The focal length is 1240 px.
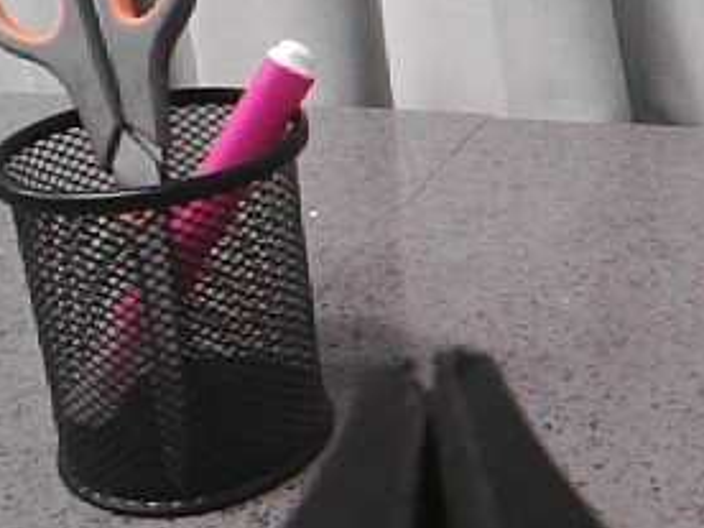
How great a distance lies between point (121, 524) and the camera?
356 millimetres

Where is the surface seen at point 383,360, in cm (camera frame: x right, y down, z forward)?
(1.1, 3.2, 42.1)

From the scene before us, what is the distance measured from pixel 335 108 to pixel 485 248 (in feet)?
0.666

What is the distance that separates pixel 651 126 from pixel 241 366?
31.1cm

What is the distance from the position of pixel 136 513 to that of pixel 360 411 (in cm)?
26.8

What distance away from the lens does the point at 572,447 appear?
0.365m

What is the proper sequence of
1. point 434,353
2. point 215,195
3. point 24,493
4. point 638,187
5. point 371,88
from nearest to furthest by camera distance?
point 215,195, point 24,493, point 434,353, point 638,187, point 371,88

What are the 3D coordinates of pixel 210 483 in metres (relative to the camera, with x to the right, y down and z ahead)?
(-0.038, 0.059, 0.356)

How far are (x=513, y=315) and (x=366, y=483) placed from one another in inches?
13.94

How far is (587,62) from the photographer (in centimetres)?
60.5

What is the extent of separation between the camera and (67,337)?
1.131ft

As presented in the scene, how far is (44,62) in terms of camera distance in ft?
1.258

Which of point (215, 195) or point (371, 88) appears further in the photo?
point (371, 88)

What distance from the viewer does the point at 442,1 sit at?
0.616 m

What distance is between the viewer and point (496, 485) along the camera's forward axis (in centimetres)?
9.0

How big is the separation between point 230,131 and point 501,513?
0.280 metres

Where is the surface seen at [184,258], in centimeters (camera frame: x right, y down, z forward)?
(-4.3, -0.2, 33.0)

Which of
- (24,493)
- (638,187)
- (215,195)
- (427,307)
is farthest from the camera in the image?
(638,187)

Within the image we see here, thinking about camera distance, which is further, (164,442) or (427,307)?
(427,307)

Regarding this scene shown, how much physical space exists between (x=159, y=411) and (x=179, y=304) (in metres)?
0.032

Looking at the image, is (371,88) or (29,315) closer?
(29,315)

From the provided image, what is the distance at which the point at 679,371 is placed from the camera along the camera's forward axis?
395 millimetres

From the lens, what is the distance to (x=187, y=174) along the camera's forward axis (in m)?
0.398
